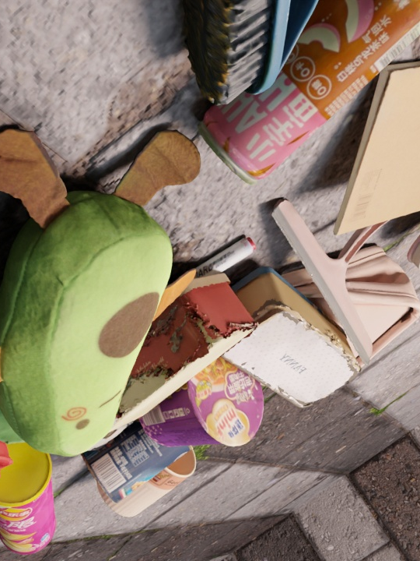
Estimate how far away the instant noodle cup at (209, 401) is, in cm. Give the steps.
Endpoints: (140, 419), (262, 419)
Real size: about 12.7 cm
Size in the image = 262 - 140 = 122 px
Focal length: about 710 px
Distance from the camera = focal length * real size / size in the image = 710 * 12.7 / 122 = 73.9 cm
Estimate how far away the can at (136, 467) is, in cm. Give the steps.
Endpoints: (111, 499), (188, 446)
Real size: about 10.8 cm
Size in the image = sqrt((188 - 111)^2 + (499 - 446)^2) = 93 px
Distance from the camera = focal length * real size / size in the image = 710 * 10.8 / 93 = 82.5 cm
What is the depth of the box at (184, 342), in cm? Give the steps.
Endpoints: (113, 427), (253, 318)
Real size: about 15.7 cm
Size in the image = sqrt((253 - 113)^2 + (427 - 318)^2) = 177 px
Distance from the camera = focal length * real size / size in the image = 710 * 15.7 / 177 = 63.0 cm
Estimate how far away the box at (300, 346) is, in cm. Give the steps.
Endpoints: (234, 284), (342, 385)
Real size: about 14.9 cm
Size in the image = sqrt((342 - 234)^2 + (385 - 284)^2) = 148 px
Distance from the camera = focal length * real size / size in the image = 710 * 14.9 / 148 = 71.5 cm
